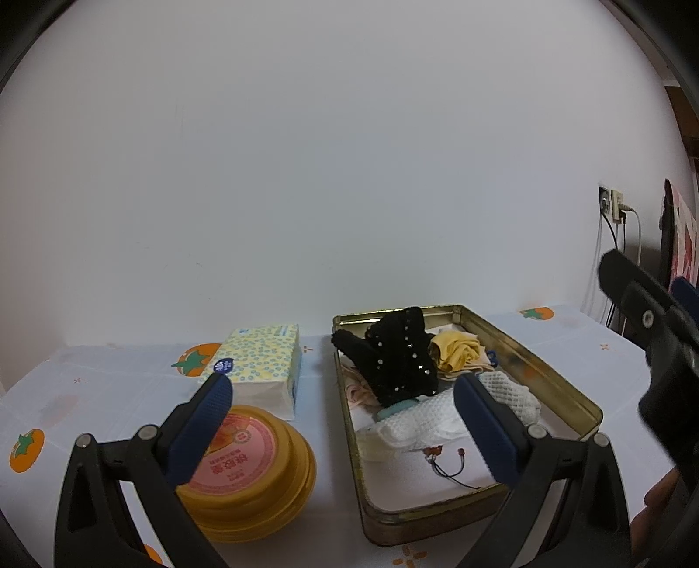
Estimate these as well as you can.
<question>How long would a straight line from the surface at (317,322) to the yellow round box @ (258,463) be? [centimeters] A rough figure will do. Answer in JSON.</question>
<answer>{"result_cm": 29}</answer>
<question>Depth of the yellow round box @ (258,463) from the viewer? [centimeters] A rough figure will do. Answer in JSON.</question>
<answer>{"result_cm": 13}</answer>
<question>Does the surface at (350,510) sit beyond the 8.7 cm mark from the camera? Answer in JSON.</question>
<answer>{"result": true}</answer>
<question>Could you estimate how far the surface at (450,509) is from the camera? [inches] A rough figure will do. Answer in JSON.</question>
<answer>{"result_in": 4}</answer>
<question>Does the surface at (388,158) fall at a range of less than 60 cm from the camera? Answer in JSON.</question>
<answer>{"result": true}</answer>
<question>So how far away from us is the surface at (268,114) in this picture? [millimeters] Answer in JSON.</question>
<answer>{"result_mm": 305}</answer>
